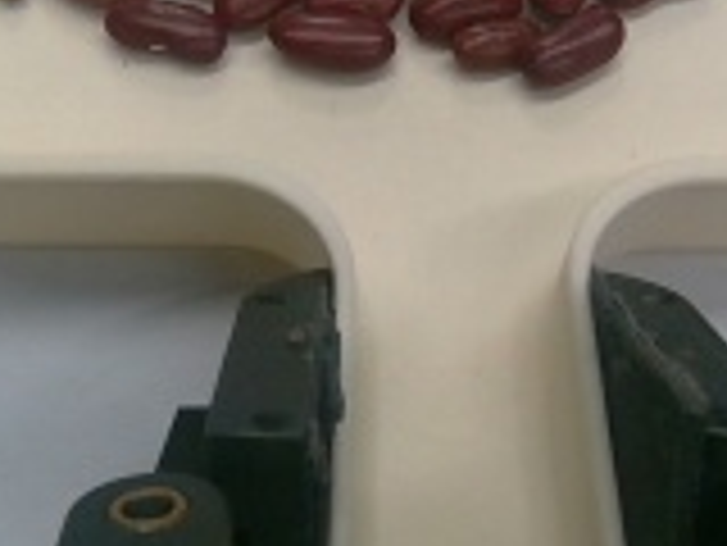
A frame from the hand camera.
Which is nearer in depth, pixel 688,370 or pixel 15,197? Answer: pixel 688,370
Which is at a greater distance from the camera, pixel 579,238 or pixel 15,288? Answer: pixel 15,288
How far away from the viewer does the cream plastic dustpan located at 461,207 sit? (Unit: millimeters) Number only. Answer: 114
